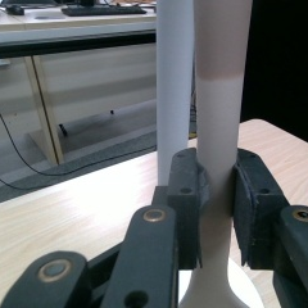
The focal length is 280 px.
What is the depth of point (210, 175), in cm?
9.4
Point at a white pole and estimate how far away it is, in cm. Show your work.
Location: (175, 84)
Endpoints: (156, 92), (190, 92)
Size in pixels = 190 - 156 = 34 px
Real size: about 1.8 cm
Distance from the camera = focal length * real size / size in pixels = 280 * 1.8 / 34 = 14.8 cm
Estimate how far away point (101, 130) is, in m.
1.859
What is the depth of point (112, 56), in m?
1.446
